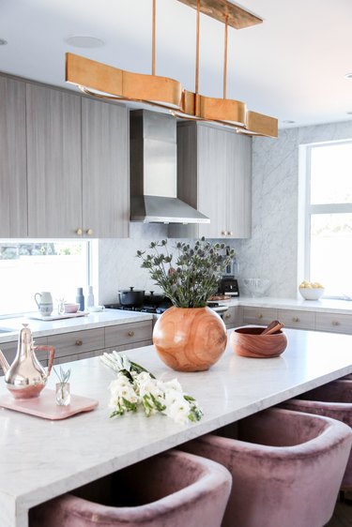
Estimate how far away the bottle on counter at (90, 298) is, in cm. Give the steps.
Edge pixels: (90, 285), (90, 307)
Actual span ≈ 18.6 cm
Span in pixels = 307 - 285 = 22 px
Focal length ≈ 600 px
Depth = focal length × actual span / span in pixels = 600 × 18.6 / 22 = 507.3 cm
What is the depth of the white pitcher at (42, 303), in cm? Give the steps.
Edge pixels: (43, 291), (43, 316)
Actual span ≈ 18.5 cm
Span in pixels = 316 - 291 = 25 px
Depth = focal length × actual span / span in pixels = 600 × 18.5 / 25 = 444.0 cm
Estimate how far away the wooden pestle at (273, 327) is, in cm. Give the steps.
Edge pixels: (262, 334), (278, 320)
Actual span ≈ 10.7 cm
Span in pixels = √((278 - 262)² + (334 - 320)²) = 21 px
Depth = focal length × actual span / span in pixels = 600 × 10.7 / 21 = 305.7 cm
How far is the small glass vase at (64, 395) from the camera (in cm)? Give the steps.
Edge pixels: (62, 382), (63, 406)
Actual span ≈ 8.1 cm
Span in pixels = √((63 - 62)² + (406 - 382)²) = 24 px
Depth = focal length × actual span / span in pixels = 600 × 8.1 / 24 = 202.5 cm
